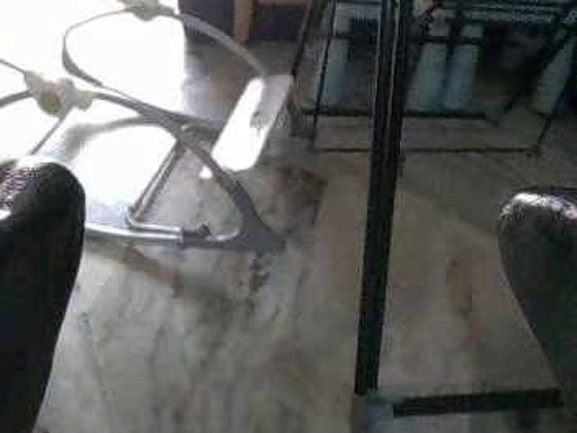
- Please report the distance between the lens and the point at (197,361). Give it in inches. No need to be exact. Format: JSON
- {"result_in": 40}
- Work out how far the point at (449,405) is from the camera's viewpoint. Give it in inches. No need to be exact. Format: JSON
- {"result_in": 38}
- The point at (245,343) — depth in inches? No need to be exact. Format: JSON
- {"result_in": 42}
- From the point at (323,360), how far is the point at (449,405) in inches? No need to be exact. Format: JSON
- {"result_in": 8}
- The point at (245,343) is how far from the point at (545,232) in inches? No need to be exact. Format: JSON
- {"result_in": 39}
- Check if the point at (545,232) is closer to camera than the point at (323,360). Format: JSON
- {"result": true}
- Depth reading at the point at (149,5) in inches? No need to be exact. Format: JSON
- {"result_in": 51}
